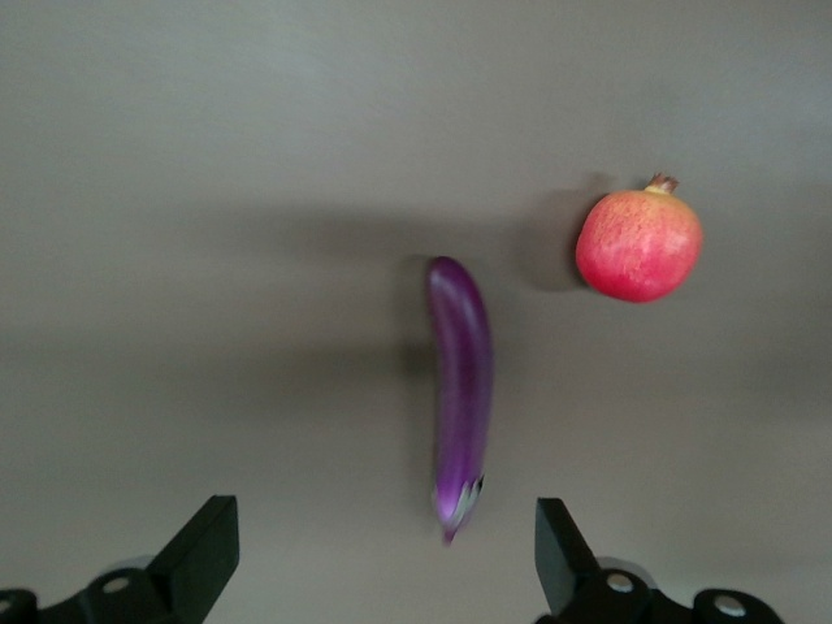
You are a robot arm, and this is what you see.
**If the red fruit at (x=640, y=242) should be pushed toward the eggplant, do the fingers go on its right or left side in the camera image?
(1) left (2) right**
2

**If this photo were mirrored by mistake, on which side of the red fruit at (x=640, y=242) would the eggplant appear, left or right?
(1) right (2) left**
1

